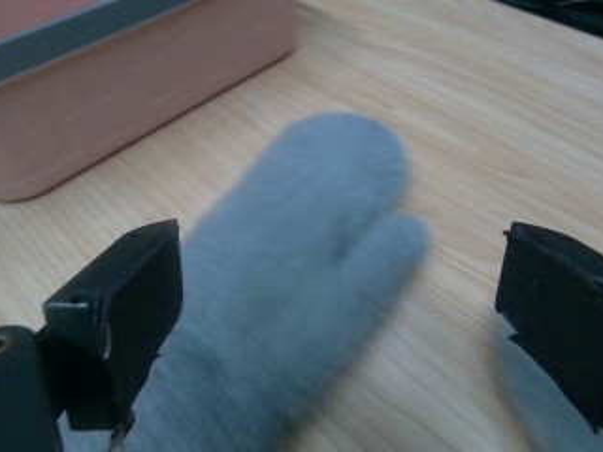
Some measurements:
Who's closer to the camera, point <81, 57> or point <349, 326>?
point <349, 326>

Please tell me the depth of point <106, 144> as seen from the camera.
around 24.6 cm

Find the depth of point <434, 360>.
around 17.9 cm

Quick one: point <315, 345> nearer the lens than point <17, 159>?
yes

Depth estimate for point <330, 383>, please.
around 17.2 cm

I'd like to know the distance between point <81, 57> and point <106, 144>.
around 5.7 cm

